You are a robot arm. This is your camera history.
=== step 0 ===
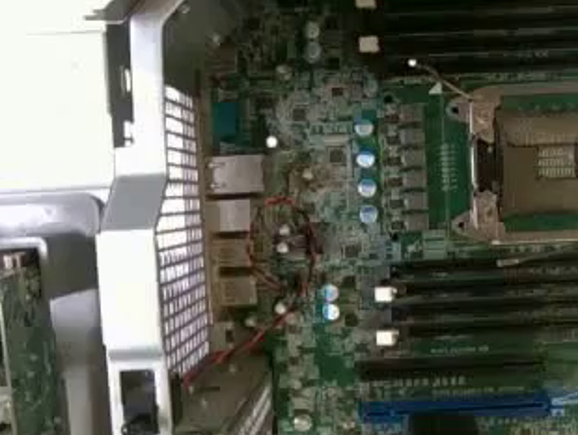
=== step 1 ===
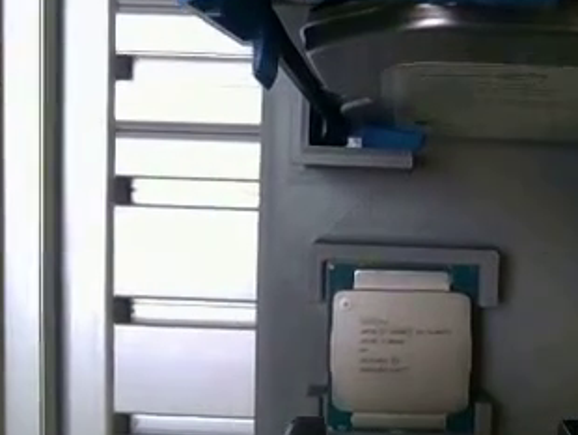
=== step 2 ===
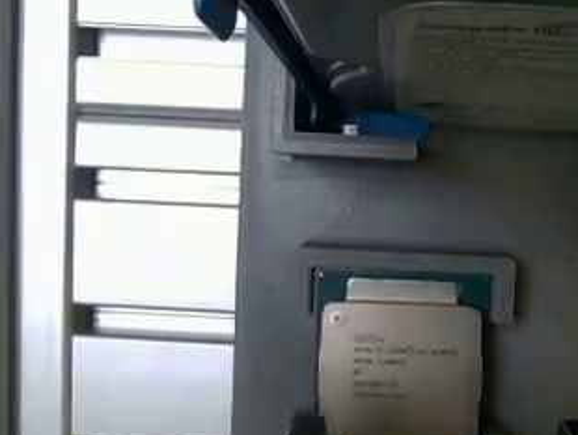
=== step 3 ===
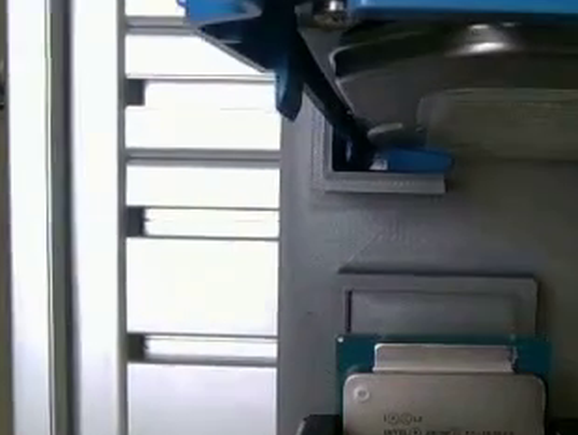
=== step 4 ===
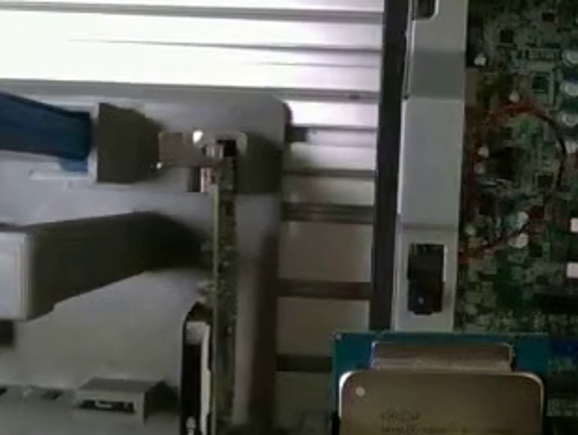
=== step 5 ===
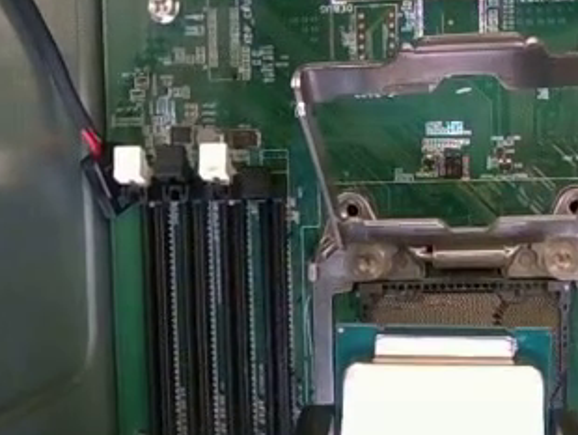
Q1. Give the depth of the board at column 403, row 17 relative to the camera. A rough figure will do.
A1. 18 cm

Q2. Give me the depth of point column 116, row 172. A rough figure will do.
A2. 18 cm

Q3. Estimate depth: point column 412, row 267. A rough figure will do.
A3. 18 cm

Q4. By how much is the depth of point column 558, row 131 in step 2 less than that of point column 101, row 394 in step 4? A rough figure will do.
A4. 18 cm

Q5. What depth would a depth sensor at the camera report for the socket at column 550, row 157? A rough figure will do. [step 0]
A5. 34 cm

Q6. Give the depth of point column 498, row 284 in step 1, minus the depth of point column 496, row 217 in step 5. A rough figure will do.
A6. 4 cm

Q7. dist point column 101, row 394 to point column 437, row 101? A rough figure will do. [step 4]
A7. 25 cm

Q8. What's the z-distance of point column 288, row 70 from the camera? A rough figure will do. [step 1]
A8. 13 cm

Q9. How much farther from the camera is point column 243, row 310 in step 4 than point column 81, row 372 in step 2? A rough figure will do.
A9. 17 cm

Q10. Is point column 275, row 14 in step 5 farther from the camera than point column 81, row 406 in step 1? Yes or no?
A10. no

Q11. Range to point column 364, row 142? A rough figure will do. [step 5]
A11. 19 cm

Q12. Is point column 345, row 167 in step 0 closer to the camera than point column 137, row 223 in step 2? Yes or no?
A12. no

